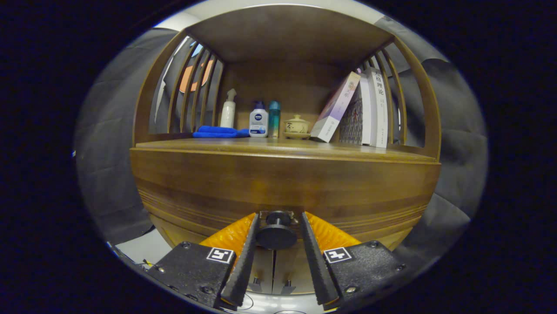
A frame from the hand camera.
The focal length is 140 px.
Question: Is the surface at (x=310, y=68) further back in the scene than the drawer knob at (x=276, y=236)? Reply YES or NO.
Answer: YES

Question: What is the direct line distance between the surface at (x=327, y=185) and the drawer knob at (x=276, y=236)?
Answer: approx 90 mm

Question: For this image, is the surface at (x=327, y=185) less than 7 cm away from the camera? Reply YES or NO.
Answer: NO

